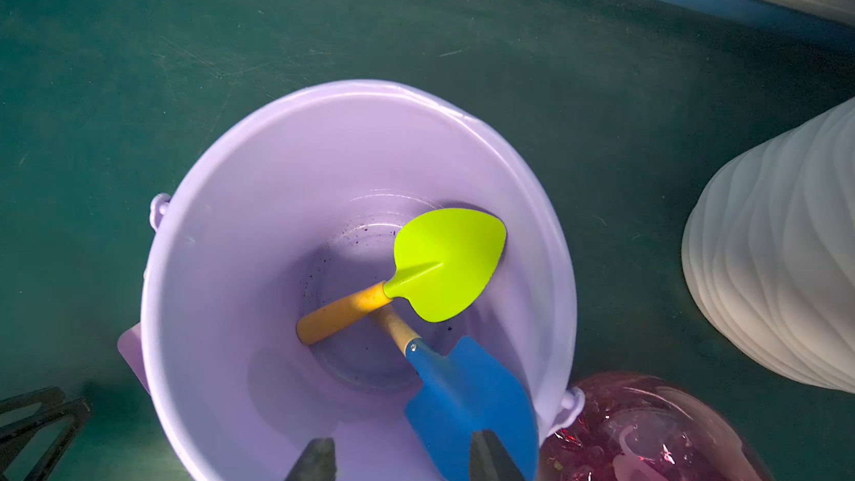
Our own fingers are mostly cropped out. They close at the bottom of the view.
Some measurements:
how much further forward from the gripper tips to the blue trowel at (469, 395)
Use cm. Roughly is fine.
7 cm
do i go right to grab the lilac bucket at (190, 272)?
no
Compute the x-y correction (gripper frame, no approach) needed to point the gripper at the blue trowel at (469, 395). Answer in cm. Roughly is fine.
right 4 cm, then down 5 cm
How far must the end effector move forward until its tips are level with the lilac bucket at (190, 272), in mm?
103 mm
